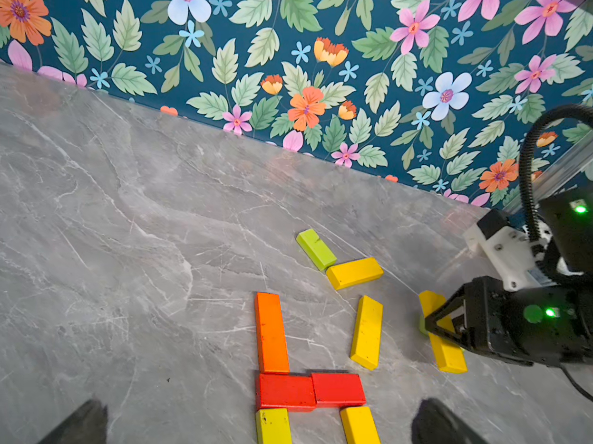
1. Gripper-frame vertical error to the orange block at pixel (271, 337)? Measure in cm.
down by 16.8
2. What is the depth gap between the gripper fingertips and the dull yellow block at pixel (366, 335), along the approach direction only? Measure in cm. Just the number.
24.0
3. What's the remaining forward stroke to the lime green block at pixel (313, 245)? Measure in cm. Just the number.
34.9
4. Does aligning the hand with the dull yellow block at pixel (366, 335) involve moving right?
yes
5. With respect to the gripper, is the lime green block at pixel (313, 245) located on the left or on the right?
right
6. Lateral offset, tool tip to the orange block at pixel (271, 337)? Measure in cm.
right by 0.4
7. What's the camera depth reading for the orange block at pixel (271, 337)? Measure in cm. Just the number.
35.3
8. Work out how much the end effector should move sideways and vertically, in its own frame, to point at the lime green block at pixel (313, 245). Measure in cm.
right by 6.7, then down by 13.8
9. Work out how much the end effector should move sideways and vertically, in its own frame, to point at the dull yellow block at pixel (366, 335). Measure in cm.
right by 12.4, then down by 20.0
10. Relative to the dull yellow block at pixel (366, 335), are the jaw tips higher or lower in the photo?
lower
